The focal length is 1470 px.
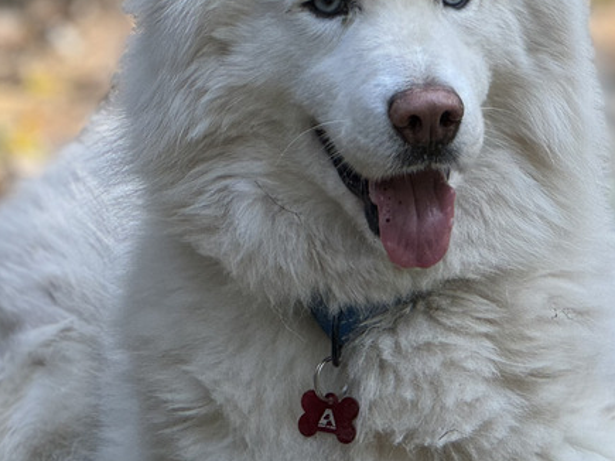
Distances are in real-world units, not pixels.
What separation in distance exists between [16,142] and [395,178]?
3.81 meters

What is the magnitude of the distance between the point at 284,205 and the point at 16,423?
111 cm

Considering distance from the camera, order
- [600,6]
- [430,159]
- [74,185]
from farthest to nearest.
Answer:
1. [600,6]
2. [74,185]
3. [430,159]

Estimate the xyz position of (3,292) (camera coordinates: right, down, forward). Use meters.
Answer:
(-0.82, 0.16, 4.03)

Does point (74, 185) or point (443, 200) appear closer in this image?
point (443, 200)

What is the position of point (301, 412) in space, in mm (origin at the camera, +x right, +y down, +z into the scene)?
(-11, 363, 2973)

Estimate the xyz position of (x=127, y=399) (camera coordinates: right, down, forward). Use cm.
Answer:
(-39, 37, 327)

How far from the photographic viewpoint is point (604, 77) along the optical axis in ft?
21.7

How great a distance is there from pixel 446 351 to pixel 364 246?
268 mm

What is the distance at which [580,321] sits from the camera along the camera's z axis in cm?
311

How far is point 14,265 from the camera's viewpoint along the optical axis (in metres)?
4.10

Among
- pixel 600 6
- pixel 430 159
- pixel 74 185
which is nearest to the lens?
pixel 430 159

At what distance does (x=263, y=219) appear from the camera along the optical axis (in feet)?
9.87

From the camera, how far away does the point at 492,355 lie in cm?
299

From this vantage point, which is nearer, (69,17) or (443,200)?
(443,200)

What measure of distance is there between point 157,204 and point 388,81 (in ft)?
2.10

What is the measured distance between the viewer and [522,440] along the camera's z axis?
297cm

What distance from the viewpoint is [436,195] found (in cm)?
292

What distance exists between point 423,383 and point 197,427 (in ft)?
1.58

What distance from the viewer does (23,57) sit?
7427 millimetres

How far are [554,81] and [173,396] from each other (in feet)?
3.40

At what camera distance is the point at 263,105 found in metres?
3.02
